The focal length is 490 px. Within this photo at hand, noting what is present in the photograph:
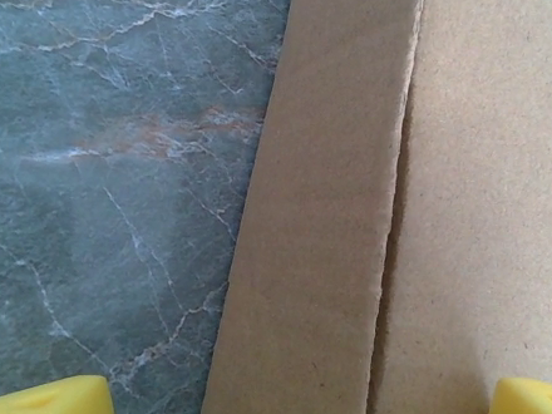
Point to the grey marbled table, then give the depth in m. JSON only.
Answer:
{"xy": [87, 167], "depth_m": 0.110}

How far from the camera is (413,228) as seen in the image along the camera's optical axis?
0.279 ft

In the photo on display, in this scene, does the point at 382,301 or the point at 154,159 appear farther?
the point at 154,159

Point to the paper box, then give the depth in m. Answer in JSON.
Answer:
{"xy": [526, 167], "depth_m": 0.102}

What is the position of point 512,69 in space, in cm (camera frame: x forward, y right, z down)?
(10.0, 4.9, -2.8)

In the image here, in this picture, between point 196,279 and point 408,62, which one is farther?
point 196,279

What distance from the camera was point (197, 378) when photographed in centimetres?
11.9

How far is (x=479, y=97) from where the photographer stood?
0.312 ft

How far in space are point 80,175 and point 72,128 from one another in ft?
0.03

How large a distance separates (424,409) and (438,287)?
0.02 meters

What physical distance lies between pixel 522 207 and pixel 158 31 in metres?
0.09

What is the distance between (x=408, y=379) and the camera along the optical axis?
0.08m

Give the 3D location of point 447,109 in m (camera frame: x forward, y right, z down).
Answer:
(0.090, 0.032, -0.018)

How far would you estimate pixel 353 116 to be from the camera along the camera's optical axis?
0.09 m

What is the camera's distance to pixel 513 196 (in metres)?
0.10

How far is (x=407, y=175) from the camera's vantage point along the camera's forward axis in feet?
0.28

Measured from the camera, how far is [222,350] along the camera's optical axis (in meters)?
0.12

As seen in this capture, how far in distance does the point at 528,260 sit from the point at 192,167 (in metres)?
0.08

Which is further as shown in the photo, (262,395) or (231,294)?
(231,294)
